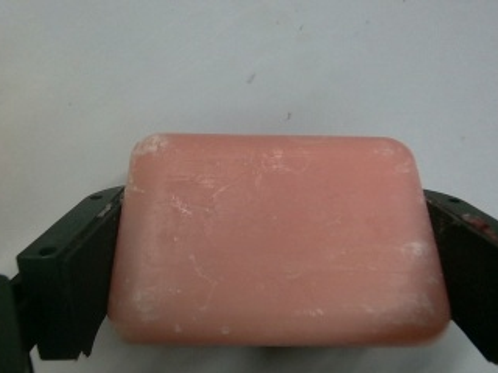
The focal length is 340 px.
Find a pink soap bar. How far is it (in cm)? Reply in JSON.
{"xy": [277, 254], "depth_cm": 7.2}
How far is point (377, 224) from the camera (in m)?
0.076
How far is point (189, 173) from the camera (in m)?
0.080
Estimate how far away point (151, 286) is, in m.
0.070
